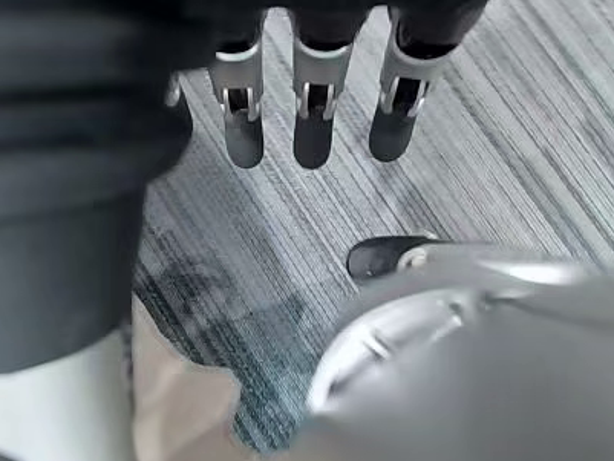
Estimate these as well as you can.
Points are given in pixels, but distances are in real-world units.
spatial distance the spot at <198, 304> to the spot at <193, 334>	4.5 centimetres.
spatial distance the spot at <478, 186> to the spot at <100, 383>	61.3 centimetres.
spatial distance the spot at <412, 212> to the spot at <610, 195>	24.0 centimetres.
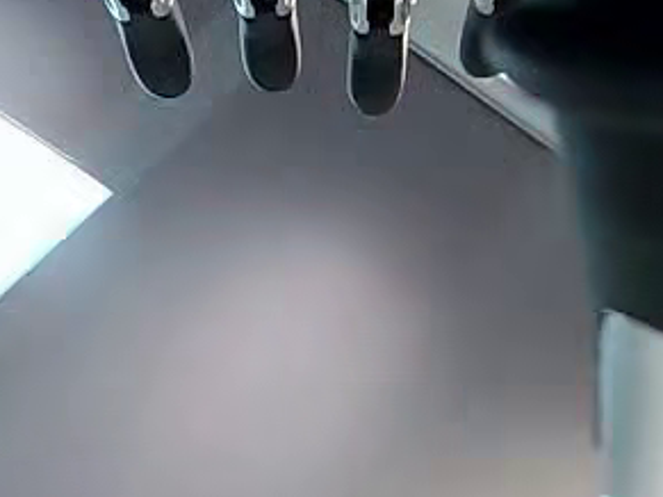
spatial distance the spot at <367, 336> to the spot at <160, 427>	24.8 centimetres.
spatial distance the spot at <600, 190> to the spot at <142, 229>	76.6 centimetres.
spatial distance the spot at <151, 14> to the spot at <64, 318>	62.6 centimetres.
